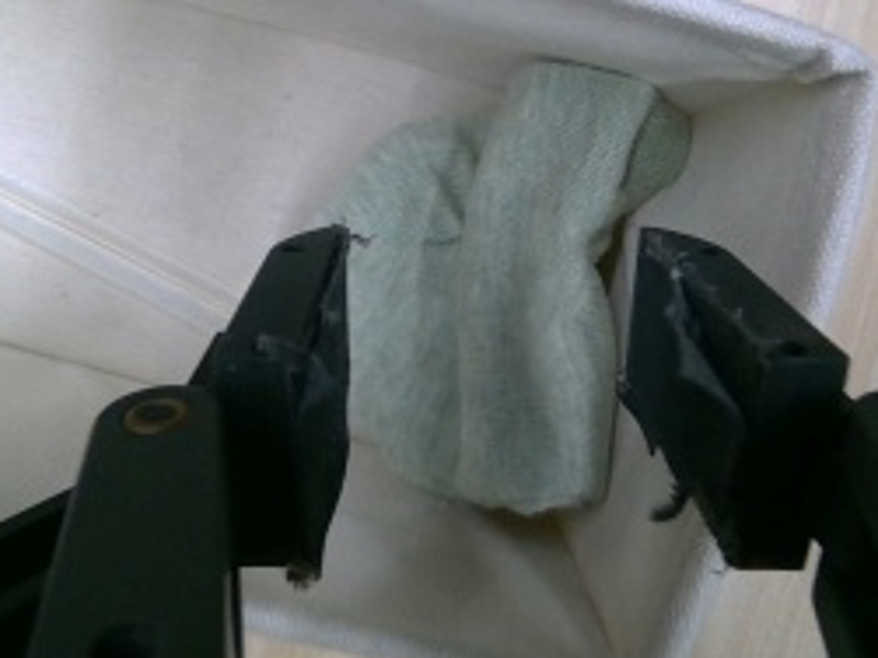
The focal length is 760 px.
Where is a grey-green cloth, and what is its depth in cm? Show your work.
Position in the image: (484, 197)
Endpoints: (430, 488), (536, 64)
Size in pixels = √((536 − 430)² + (488 − 64)²) = 437 px
Physical size ≈ 9.2 cm
Distance = focal length × physical size / size in pixels = 760 × 9.2 / 437 = 16.0 cm
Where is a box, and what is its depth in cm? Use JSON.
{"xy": [64, 50], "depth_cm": 19.7}
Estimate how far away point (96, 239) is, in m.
0.198
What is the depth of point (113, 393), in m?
0.191
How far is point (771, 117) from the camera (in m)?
0.122
